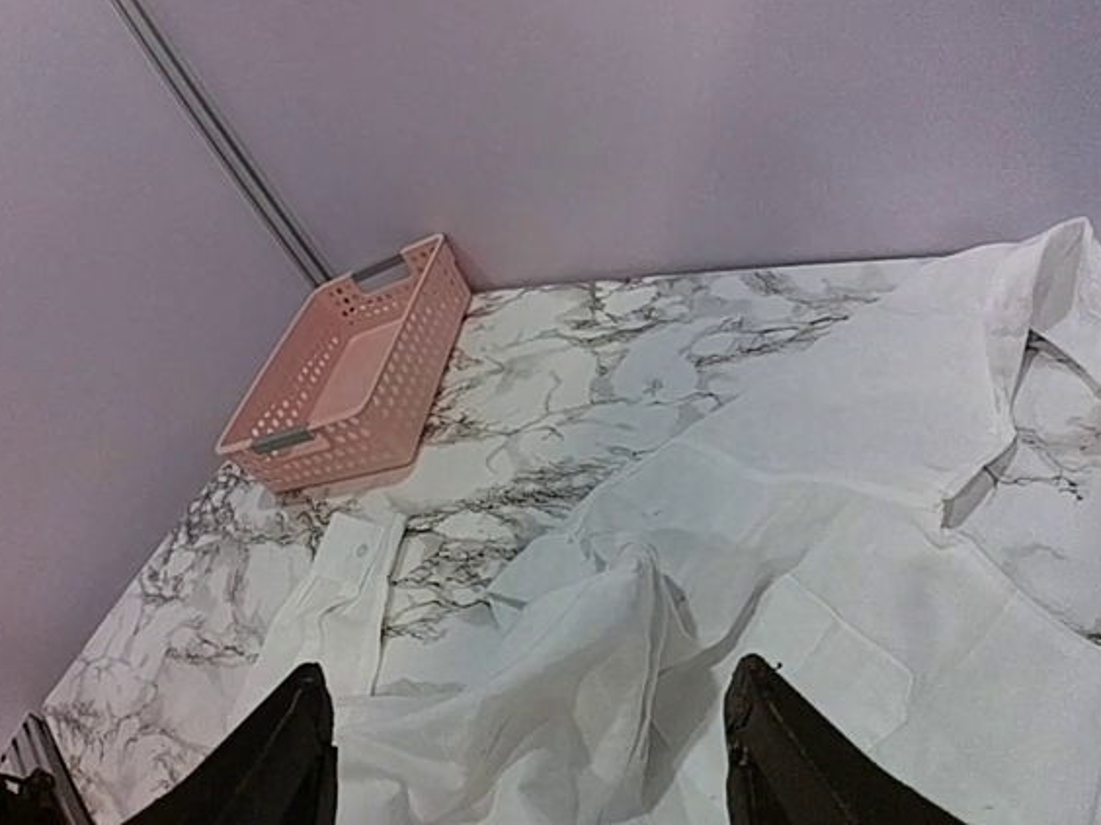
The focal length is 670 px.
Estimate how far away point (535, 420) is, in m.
0.557
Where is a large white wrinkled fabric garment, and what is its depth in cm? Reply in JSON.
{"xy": [779, 533], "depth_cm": 34.4}
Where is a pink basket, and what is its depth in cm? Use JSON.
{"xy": [311, 433], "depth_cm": 56.2}
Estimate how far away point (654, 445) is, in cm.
46.9
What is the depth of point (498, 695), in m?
0.230
